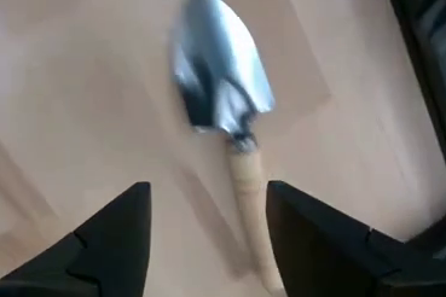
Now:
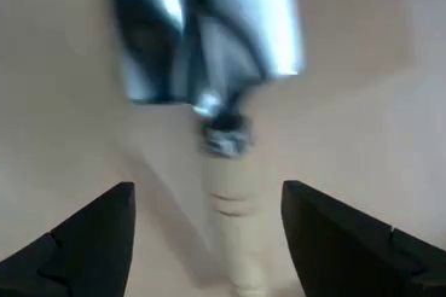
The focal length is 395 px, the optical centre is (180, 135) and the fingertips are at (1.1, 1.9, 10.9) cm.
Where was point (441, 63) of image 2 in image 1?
[347, 95]
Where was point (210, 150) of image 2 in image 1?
[235, 150]
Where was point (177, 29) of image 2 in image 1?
[213, 88]
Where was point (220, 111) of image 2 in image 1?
[240, 130]
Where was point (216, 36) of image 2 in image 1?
[229, 90]
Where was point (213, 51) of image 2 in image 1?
[232, 97]
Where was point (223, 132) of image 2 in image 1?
[242, 140]
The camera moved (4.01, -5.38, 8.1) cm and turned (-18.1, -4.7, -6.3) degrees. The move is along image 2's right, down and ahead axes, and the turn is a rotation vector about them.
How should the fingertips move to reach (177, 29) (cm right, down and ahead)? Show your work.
Same point in image 1: (213, 88)
Lens distortion: small
Corrected for the turn = (213, 88) rotated by (18.1, 4.7, 6.3) degrees = (264, -43)
Parallax in x = 264 − 177 = 87 px
Pixels from centre = 264 − 180 = 84 px
Depth = (focal length × move right − pixels from centre × move ahead) ÷ parallax = (395 × 4.01 − 84 × 8.1) ÷ 87 = (1583.95 − 680.4) ÷ 87 = 903.55 ÷ 87 = 10.4 cm
Right of the camera = (x − centre x) × depth ÷ focal length = (177 − 180) × 10.4 ÷ 395 = -0.1 cm
Down from the camera = (y − centre y) × depth ÷ focal length = (29 − 135) × 10.4 ÷ 395 = -2.8 cm
Offset = (right, down, depth) − fingertips = (-0.1, -2.8, 10.4) − (1.1, 1.9, 10.9) = (-1.2, -4.7, -0.5) cm
Is that point where the fingertips would close? no
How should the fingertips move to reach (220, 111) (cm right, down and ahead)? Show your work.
Same point in image 1: (240, 130)
Lens distortion: small
Corrected for the turn = (240, 130) rotated by (18.1, 4.7, 6.3) degrees = (285, 9)
Parallax in y = 9 − 111 = -102 px
Pixels from centre = 9 − 135 = -126 px
Depth = (focal length × move down − pixels from centre × move ahead) ÷ parallax = (395 × (-5.38) − (-126) × 8.1) ÷ (-102) = (-2125.1 − (-1020.6)) ÷ (-102) = -1104.5 ÷ (-102) = 10.8 cm
Right of the camera = (x − centre x) × depth ÷ focal length = (220 − 180) × 10.8 ÷ 395 = 1.1 cm
Down from the camera = (y − centre y) × depth ÷ focal length = (111 − 135) × 10.8 ÷ 395 = -0.7 cm
Offset = (right, down, depth) − fingertips = (1.1, -0.7, 10.8) − (1.1, 1.9, 10.9) = (0.0, -2.6, -0.1) cm
Is that point where the fingertips would close? no
